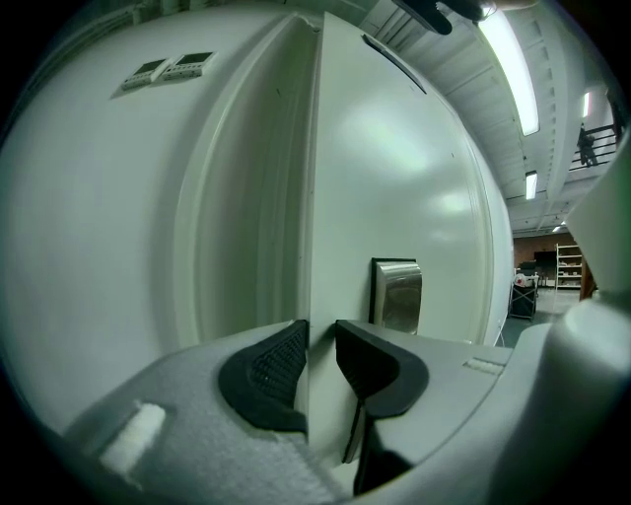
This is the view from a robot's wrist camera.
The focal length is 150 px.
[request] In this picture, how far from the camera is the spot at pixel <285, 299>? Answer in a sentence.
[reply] In this image, the depth of the spot at pixel <285, 299> is roughly 0.115 meters.
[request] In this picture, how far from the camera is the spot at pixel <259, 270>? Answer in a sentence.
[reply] In this image, the depth of the spot at pixel <259, 270> is roughly 0.129 meters.
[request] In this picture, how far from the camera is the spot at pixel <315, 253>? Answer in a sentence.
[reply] In this image, the depth of the spot at pixel <315, 253> is roughly 0.100 meters.
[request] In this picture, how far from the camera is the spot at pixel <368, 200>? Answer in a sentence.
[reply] In this image, the depth of the spot at pixel <368, 200> is roughly 0.130 meters.
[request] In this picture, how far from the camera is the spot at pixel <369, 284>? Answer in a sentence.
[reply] In this image, the depth of the spot at pixel <369, 284> is roughly 0.116 meters.
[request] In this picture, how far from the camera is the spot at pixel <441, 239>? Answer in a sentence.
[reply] In this image, the depth of the spot at pixel <441, 239> is roughly 0.172 meters.
